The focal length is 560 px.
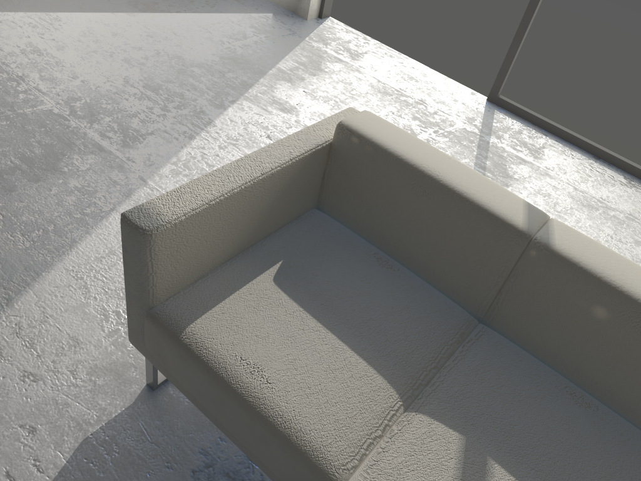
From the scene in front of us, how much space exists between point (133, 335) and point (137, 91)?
1578 mm

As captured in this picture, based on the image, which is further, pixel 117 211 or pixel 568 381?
pixel 117 211

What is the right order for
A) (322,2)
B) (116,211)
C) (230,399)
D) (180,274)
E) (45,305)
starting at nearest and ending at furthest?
(230,399), (180,274), (45,305), (116,211), (322,2)

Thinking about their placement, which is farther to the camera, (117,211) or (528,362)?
(117,211)

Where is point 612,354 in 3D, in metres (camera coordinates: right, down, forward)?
(0.64, 0.25, 1.22)

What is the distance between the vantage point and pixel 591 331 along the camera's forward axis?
1228 millimetres

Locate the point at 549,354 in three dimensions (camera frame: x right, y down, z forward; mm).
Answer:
(549, 274, 1332)

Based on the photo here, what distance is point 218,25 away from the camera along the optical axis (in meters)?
3.27

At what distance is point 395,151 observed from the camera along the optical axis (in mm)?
1382

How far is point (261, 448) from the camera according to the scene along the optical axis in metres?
1.15

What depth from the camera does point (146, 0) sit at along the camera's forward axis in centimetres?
334

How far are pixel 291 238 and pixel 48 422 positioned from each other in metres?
0.77

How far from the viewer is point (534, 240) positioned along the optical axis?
1242mm

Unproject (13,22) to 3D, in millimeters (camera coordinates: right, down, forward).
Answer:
(-1568, -1114, 2835)

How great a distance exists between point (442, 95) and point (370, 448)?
2469mm

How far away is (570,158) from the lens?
2.90 metres

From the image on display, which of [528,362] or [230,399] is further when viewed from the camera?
[528,362]

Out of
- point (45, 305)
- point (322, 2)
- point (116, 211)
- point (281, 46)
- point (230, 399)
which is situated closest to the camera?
point (230, 399)

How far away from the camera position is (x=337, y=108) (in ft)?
9.27

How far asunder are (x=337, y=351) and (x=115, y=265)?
91cm

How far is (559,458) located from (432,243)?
0.55 metres

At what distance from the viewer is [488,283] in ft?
4.45

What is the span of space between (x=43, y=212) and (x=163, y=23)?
66.3 inches
